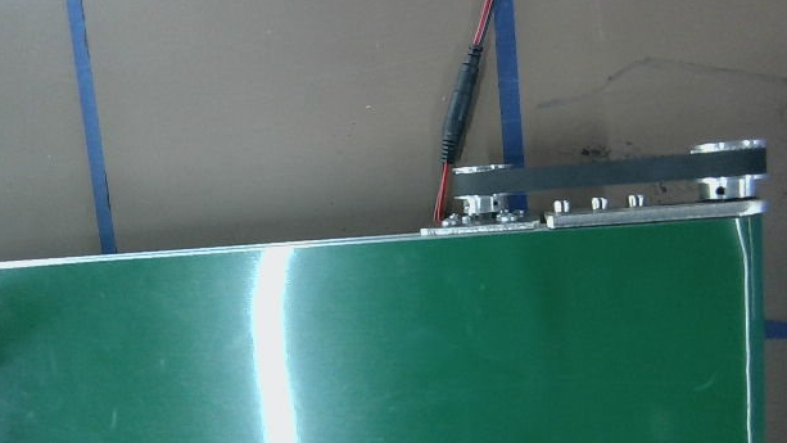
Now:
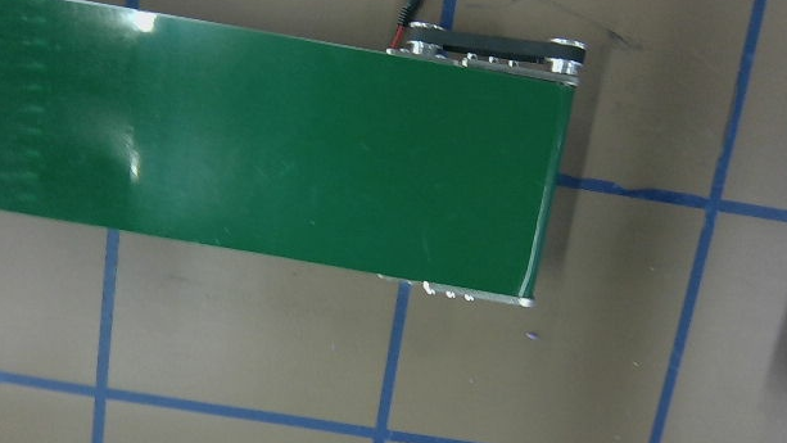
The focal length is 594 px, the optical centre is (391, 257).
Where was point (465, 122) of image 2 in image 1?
[576, 315]
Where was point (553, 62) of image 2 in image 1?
[710, 183]
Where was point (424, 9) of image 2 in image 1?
[474, 130]
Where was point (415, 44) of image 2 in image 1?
[468, 200]
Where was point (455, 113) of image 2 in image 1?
[555, 305]
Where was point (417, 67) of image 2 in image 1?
[475, 247]
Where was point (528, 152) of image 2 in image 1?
[702, 342]
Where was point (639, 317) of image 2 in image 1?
out of view
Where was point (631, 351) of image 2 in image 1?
out of view
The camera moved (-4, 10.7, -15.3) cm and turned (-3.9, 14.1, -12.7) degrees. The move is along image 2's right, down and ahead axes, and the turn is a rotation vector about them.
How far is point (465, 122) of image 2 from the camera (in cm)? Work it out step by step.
Match in image 1: (576, 315)
Lens distortion: small
Without the rotation = (576, 315) rotated by (3.9, -14.1, 12.7) degrees = (413, 295)
Disparity in y = 295 - 122 = 173 px
Pixels from centre = 295 - 257 = 38 px
Depth = (focal length × move down - pixels from centre × move ahead) / disparity = (594 × 10.7 - 38 × (-15.3)) / 173 = (6355.8 - (-581.4)) / 173 = 6937.2 / 173 = 40.1 cm
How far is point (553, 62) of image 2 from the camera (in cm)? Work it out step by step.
Match in image 1: (710, 183)
Lens distortion: small
Without the rotation = (710, 183) rotated by (3.9, -14.1, 12.7) degrees = (555, 201)
Disparity in y = 201 - 62 = 139 px
Pixels from centre = 201 - 257 = -56 px
Depth = (focal length × move down - pixels from centre × move ahead) / disparity = (594 × 10.7 - (-56) × (-15.3)) / 139 = (6355.8 - 856.8) / 139 = 5499 / 139 = 39.6 cm
